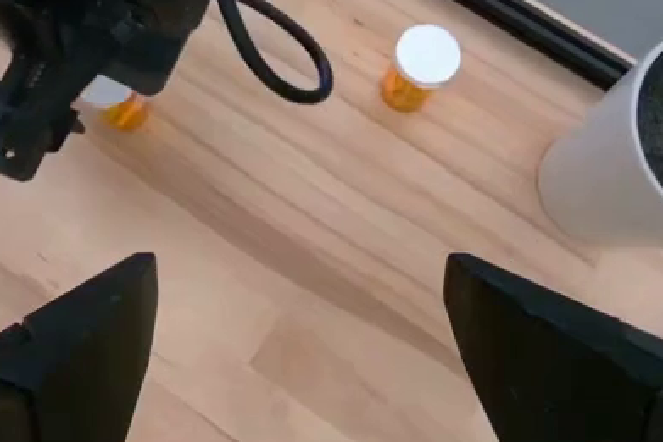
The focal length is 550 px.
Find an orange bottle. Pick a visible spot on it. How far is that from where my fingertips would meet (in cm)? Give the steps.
Where the fingertips would meet: at (309, 273), depth ≈ 10.9 cm
Orange bottle: at (423, 68), depth ≈ 37.9 cm
Ahead = object depth - fingertip depth = 37.9 - 10.9 = 27.0 cm
Right of the fingertips ≈ 10.5 cm
Down from the fingertips ≈ -9.5 cm
Distance = √(ahead² + right² + down²) = √(27.0² + 10.5² + (-9.5)²) = 30.5 cm
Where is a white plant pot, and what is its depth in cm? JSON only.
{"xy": [607, 202], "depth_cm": 33.4}
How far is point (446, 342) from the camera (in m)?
0.40
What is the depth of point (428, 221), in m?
0.42
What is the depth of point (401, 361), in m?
0.40
